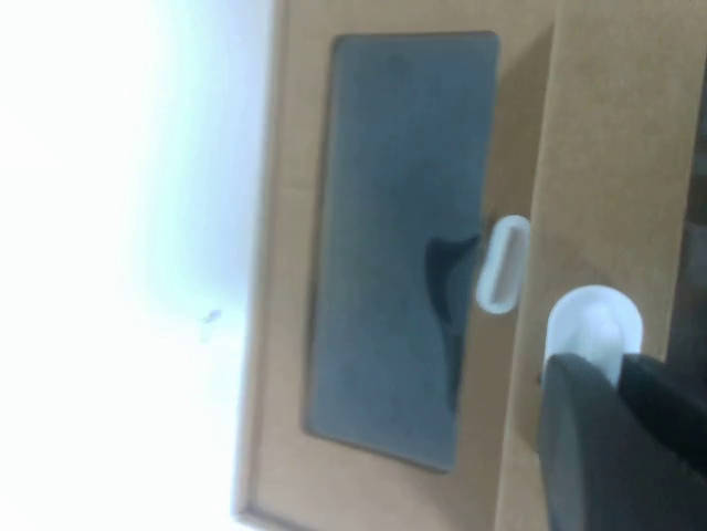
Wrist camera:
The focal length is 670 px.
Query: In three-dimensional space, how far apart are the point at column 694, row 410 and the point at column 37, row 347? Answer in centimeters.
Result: 20.0 cm or so.
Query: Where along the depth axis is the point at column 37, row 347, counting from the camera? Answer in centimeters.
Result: That's 22.2 cm.
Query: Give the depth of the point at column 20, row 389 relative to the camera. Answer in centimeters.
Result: The camera is 21.9 cm from the point at column 20, row 389.
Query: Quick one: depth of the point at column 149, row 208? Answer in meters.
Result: 0.258 m, roughly.
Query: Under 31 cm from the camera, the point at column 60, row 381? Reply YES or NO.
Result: YES
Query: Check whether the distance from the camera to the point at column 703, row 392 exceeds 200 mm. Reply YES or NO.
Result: NO
